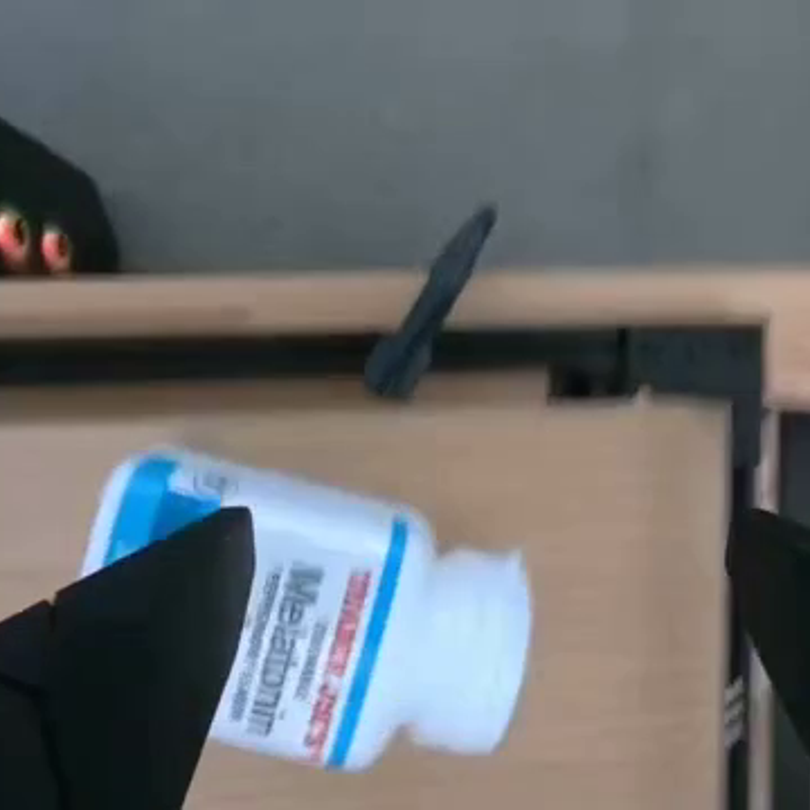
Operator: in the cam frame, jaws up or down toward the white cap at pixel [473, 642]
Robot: down
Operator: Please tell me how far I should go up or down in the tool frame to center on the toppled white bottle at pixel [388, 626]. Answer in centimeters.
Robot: down by 2.8
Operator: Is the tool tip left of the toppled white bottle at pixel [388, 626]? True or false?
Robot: False
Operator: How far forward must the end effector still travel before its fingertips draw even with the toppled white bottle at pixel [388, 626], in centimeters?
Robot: 1.5
